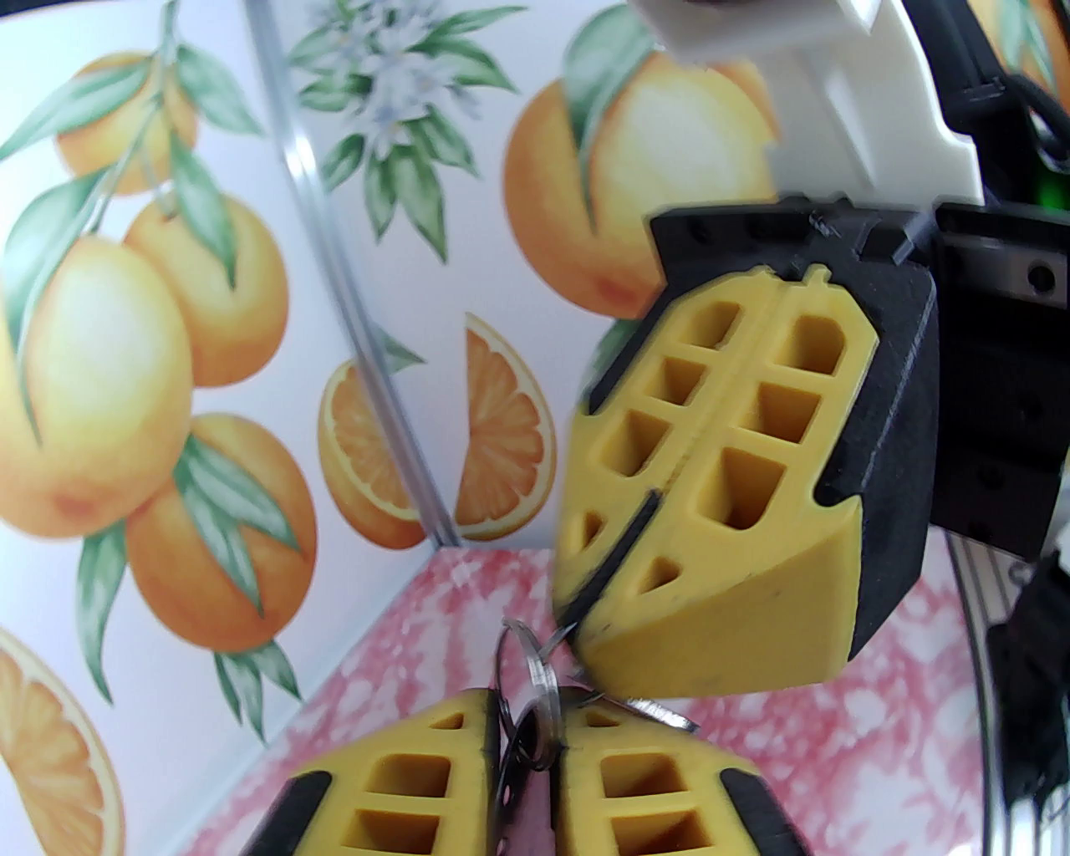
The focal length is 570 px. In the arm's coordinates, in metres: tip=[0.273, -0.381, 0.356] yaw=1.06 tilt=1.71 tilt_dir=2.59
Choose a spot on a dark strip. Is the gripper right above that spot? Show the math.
Dark strip: at (295, 807)
Where the gripper would land: below the picture
Error right in the picture ≈ -0.018 m
Error up in the picture ≈ -0.037 m (as if seen from straight overhead; perspective puts the point's pixel above the landing spot)
Picture right, in the arm's axes = (cos(yaw), sin(yaw)) = (cos(1.06), sin(1.06)) = (0.489, 0.872)
Picture up, in the arm's axes = (-sin(yaw), cos(yaw)) = (-0.872, 0.489)
Move = error right · picture right + error up · picture up = -0.018 · (0.489, 0.872) + (-0.037) · (-0.872, 0.489) = (0.023, -0.034) m
Target = tip + move = (0.273, -0.381) + (0.023, -0.034) = (0.296, -0.415) m
Distance to move = √(0.023² + (-0.034)²) = 0.041 m
Lined up (within 0.02 m)? 0.041 ≥ 0.02, so no
